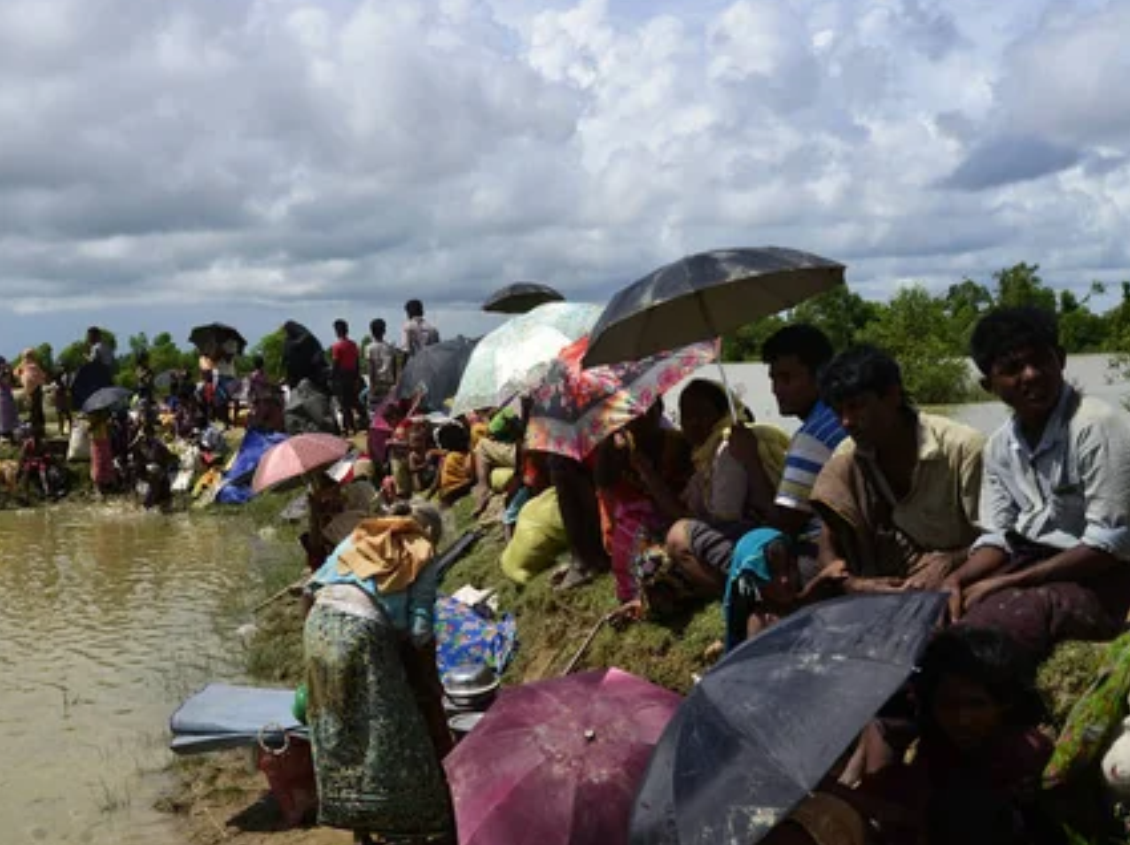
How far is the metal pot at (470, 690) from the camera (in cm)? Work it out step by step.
Endpoints: (442, 685), (499, 685)
Actual size: about 29.5 cm
Apparent size = 499 - 442 = 57 px
Focal length: about 1210 px
Depth = focal length * actual size / apparent size = 1210 * 29.5 / 57 = 626.2 cm
